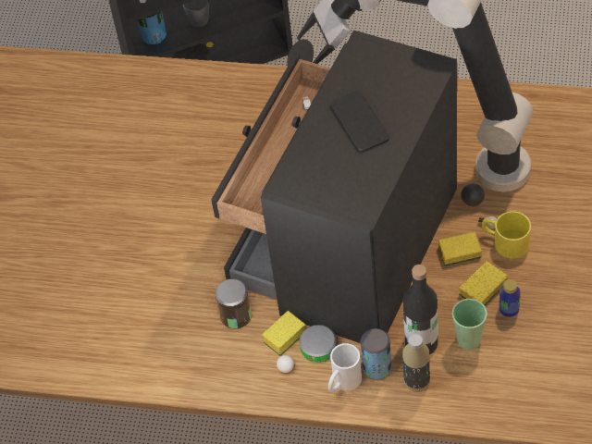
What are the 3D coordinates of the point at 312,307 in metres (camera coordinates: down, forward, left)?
(0.196, 3.796, -0.037)

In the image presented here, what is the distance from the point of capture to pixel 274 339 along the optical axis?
150.11 inches

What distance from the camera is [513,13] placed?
543.9cm

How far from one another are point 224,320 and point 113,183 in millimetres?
526

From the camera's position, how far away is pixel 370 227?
344.5 cm

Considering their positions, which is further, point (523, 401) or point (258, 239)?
point (258, 239)

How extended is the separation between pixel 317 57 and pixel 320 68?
0.430 ft

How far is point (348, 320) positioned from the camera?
3772 millimetres

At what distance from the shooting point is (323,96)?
3657mm

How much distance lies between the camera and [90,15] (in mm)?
5582

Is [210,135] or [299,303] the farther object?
[210,135]

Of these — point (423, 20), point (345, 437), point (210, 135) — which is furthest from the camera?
point (423, 20)

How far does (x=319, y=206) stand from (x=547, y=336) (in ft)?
2.24

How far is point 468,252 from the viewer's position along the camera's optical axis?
154.33 inches

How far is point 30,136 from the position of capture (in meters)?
4.27

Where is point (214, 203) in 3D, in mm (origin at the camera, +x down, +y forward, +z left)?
(-40, 3668, 181)

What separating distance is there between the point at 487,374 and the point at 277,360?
18.95 inches
